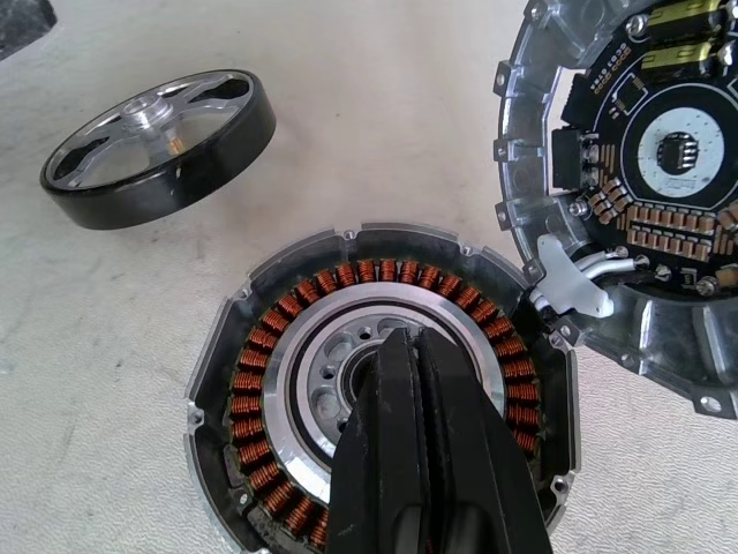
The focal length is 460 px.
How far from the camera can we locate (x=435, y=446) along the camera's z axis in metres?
0.066

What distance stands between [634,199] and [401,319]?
0.058 meters

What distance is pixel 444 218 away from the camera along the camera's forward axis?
0.171 m

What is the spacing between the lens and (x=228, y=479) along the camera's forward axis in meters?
0.100

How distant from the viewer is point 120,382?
0.447 ft

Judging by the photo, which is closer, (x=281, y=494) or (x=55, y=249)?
(x=281, y=494)

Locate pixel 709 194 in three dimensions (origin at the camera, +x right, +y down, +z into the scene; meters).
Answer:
(0.058, -0.013, 0.075)

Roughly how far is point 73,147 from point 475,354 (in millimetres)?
163

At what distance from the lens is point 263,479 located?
98 mm

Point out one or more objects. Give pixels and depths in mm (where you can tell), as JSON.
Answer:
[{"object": "spoked rotor", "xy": [156, 149]}, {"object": "motor housing", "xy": [330, 406], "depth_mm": 106}]

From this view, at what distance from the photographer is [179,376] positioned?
137 millimetres

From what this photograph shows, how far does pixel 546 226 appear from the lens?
0.106m

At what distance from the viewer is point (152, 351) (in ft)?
0.466

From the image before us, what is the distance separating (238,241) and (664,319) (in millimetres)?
134

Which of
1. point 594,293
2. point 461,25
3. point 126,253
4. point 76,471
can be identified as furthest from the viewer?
point 461,25

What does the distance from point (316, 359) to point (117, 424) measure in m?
0.066

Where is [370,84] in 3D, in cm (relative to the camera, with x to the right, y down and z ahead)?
(0.4, -9.5, 22.6)

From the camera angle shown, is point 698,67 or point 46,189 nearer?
point 698,67
